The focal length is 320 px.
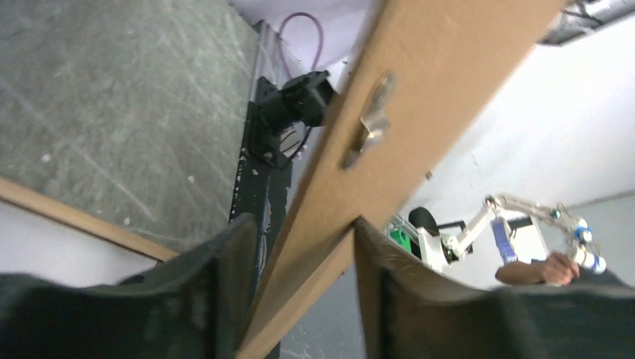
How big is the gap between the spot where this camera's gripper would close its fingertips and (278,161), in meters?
0.463

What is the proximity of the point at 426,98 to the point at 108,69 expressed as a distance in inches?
16.20

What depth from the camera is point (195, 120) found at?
1.579 feet

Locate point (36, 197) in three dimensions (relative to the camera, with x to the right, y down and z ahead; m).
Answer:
(-0.241, 0.014, 0.274)

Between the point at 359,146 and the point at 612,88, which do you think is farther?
the point at 612,88

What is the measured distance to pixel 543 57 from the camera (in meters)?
1.070

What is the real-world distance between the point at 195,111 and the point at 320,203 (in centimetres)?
42.9

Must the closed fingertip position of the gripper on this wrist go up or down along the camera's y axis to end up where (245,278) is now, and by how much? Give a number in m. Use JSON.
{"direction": "down", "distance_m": 0.018}

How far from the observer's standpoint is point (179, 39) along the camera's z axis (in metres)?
0.509

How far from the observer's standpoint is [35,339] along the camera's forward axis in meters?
0.035

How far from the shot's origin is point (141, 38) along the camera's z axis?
44.7 centimetres

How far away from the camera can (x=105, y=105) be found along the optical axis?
0.373 metres

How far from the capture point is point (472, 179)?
174.2 centimetres

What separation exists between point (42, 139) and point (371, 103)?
1.156 feet

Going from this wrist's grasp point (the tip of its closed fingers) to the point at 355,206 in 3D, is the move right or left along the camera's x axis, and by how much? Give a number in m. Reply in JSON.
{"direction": "right", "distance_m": 0.023}

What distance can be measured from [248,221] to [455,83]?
104 millimetres

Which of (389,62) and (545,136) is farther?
(545,136)

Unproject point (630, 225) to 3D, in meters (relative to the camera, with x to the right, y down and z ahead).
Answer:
(1.888, 0.264, 1.927)

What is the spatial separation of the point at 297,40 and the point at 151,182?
1.856ft

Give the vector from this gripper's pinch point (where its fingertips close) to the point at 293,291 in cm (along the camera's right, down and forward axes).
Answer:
(-0.5, 3.3, 0.0)

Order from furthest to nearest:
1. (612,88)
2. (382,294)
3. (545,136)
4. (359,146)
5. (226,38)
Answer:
1. (545,136)
2. (612,88)
3. (226,38)
4. (359,146)
5. (382,294)

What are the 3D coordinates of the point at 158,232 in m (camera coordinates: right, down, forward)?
(-0.185, 0.059, 0.376)

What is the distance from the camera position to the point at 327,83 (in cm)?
54.4

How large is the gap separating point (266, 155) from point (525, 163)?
1.540 metres

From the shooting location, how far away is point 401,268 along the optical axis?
0.083 metres

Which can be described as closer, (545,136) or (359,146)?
(359,146)

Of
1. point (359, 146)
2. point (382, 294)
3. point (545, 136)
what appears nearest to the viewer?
point (382, 294)
